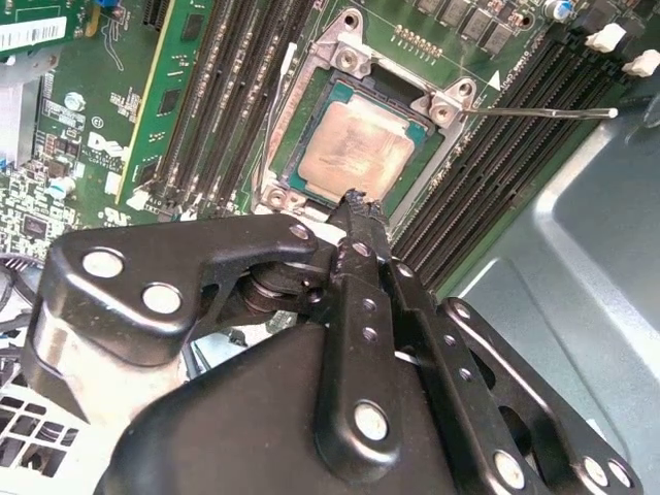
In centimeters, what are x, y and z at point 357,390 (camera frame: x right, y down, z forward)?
(0.5, 2.3, 6.6)

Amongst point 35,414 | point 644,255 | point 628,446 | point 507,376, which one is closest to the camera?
point 507,376

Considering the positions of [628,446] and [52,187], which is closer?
[628,446]

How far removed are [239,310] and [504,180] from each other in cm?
14.8

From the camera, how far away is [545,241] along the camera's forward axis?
18.8 centimetres

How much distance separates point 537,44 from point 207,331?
16.7 centimetres

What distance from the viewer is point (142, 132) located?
155mm

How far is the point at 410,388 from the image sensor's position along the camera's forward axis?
0.083 metres

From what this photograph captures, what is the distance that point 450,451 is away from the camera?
0.071 meters

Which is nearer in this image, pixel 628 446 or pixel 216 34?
pixel 628 446

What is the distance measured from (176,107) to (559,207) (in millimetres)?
178

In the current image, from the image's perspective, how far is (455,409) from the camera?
0.074m

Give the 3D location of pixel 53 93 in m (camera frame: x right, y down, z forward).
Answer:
(-0.120, -0.066, 0.176)

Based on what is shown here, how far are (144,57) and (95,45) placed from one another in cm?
2.0

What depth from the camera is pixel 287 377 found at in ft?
0.228

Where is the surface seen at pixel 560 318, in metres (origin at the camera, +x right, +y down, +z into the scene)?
(0.094, 0.029, 0.164)

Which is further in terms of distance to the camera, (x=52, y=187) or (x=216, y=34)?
(x=52, y=187)

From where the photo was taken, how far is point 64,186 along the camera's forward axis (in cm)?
19.3

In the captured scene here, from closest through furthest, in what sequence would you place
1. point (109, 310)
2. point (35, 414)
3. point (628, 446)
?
1. point (109, 310)
2. point (628, 446)
3. point (35, 414)

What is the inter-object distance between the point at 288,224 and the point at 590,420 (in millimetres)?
122

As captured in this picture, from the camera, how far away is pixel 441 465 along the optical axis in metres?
0.069

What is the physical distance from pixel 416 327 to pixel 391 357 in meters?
0.022

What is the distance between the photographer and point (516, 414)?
98mm
